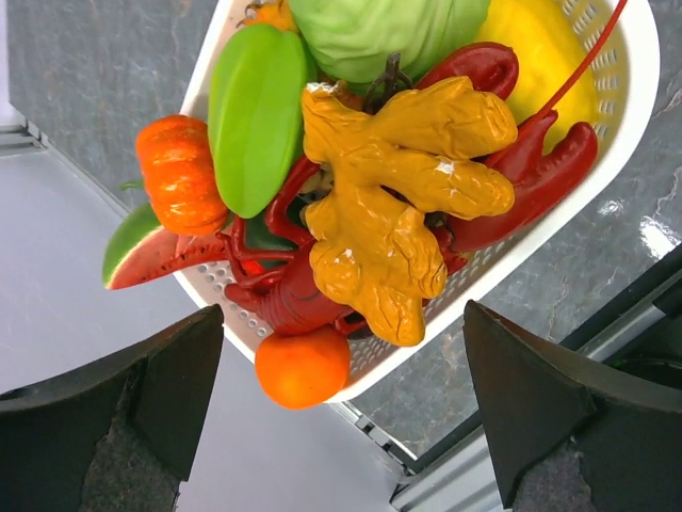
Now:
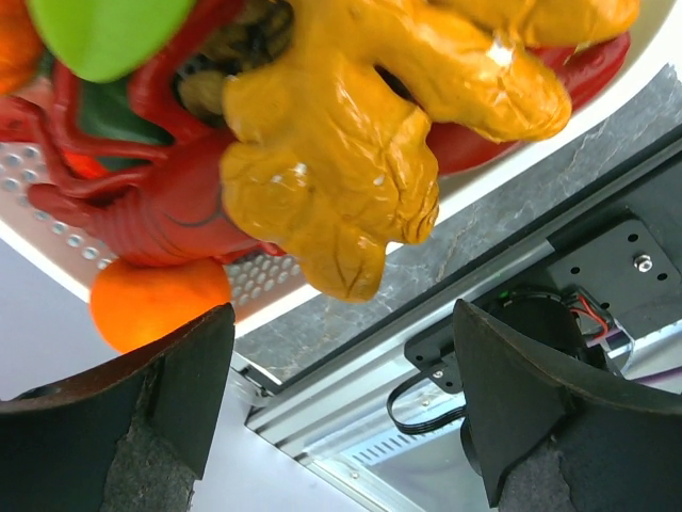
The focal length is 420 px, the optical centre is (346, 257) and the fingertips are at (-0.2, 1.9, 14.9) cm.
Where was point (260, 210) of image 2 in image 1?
[333, 282]
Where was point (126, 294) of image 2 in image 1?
[274, 354]
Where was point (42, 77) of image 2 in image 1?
[230, 219]
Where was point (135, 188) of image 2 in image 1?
[280, 280]
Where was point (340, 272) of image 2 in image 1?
[387, 321]
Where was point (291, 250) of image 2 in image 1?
[357, 308]
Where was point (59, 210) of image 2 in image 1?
[242, 301]
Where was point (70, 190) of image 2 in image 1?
[243, 283]
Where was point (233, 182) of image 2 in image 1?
[316, 266]
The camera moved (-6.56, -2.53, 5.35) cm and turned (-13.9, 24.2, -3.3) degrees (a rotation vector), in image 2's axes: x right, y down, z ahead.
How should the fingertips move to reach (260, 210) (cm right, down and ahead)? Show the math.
Same point in image 1: (333, 282)
Lens distortion: small
With the camera's turn undone = (333, 282) rotated by (13.9, -24.2, 3.3) degrees = (140, 168)
Shift in x = 140 − 260 = -120 px
Pixels from centre = 140 − 346 = -206 px
Depth = (focal length × move right − pixels from centre × move ahead) ÷ shift = (420 × (-6.56) − (-206) × 5.35) ÷ (-120) = (-2755.2 − (-1102.1)) ÷ (-120) = -1653.1 ÷ (-120) = 13.8 cm
Right of the camera = (x − centre x) × depth ÷ focal length = (260 − 346) × 13.8 ÷ 420 = -2.8 cm
Down from the camera = (y − centre y) × depth ÷ focal length = (210 − 257) × 13.8 ÷ 420 = -1.5 cm
Offset = (right, down, depth) − fingertips = (-2.8, -1.5, 13.8) − (-0.2, 1.9, 14.9) = (-2.6, -3.4, -1.1) cm
Between the fingers? no
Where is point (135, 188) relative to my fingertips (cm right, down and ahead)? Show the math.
Same point in image 1: (280, 280)
Lens distortion: small
With the camera's turn undone = (280, 280) rotated by (13.9, -24.2, 3.3) degrees = (69, 160)
Shift in x = 69 − 135 = -66 px
Pixels from centre = 69 − 346 = -277 px
Depth = (focal length × move right − pixels from centre × move ahead) ÷ shift = (420 × (-6.56) − (-277) × 5.35) ÷ (-66) = (-2755.2 − (-1481.95)) ÷ (-66) = -1273.25 ÷ (-66) = 19.3 cm
Right of the camera ≈ -9.8 cm
Down from the camera ≈ -3.2 cm
Offset = (right, down, depth) − fingertips = (-9.8, -3.2, 19.3) − (-0.2, 1.9, 14.9) = (-9.6, -5.1, 4.4) cm
Between the fingers? no
